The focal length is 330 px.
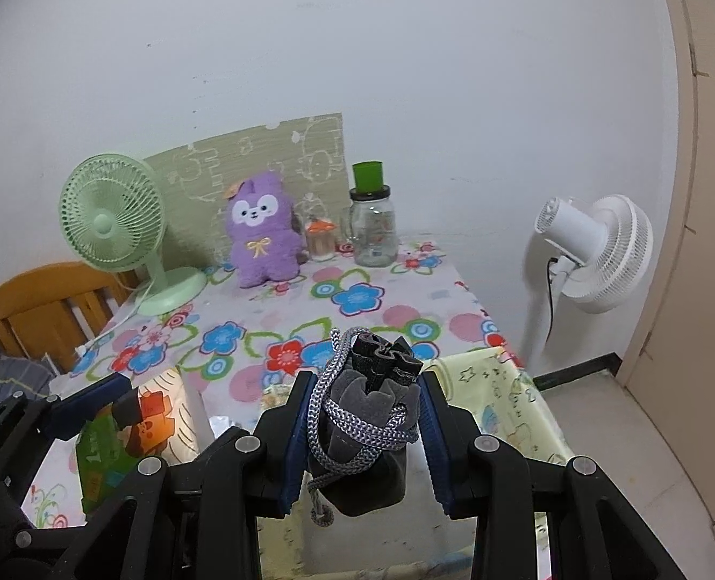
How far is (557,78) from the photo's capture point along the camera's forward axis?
0.56 meters

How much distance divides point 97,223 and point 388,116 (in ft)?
1.90

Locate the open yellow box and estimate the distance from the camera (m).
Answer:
(503, 397), 0.236 m

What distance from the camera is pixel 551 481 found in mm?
62

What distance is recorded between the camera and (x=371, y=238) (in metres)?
0.58

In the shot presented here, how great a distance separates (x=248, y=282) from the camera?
23.48 inches

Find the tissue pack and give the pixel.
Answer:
(126,446)

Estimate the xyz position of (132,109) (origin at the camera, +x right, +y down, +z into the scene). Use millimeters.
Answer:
(-493, -397, 519)

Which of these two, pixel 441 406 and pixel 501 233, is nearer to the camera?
pixel 441 406

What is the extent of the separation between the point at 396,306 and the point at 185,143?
0.55 meters

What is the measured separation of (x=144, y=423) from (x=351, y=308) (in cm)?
40.5

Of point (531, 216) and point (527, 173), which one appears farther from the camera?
point (531, 216)

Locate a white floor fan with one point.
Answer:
(592, 252)

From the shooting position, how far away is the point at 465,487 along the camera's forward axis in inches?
2.57

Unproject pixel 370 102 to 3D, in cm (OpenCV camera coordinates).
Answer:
(2.3, -37.8, 59.3)

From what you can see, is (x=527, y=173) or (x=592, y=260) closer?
(x=592, y=260)

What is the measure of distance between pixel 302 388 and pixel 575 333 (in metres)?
1.18

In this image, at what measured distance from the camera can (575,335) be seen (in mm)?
985

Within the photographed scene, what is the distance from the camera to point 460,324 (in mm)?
440

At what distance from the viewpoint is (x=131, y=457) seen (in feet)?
0.33

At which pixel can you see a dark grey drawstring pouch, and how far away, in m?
(369, 435), 0.095 m
